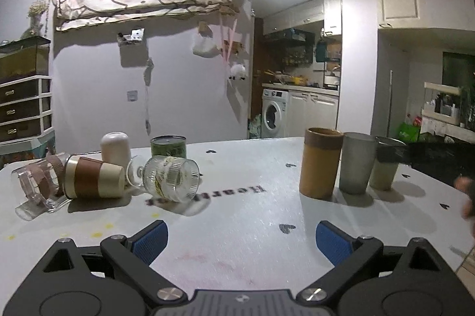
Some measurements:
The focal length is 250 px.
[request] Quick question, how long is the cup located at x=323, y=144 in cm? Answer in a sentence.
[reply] It's about 13.4 cm long.
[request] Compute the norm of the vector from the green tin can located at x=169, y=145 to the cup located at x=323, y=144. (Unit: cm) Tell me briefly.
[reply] Best guess: 27.9 cm.
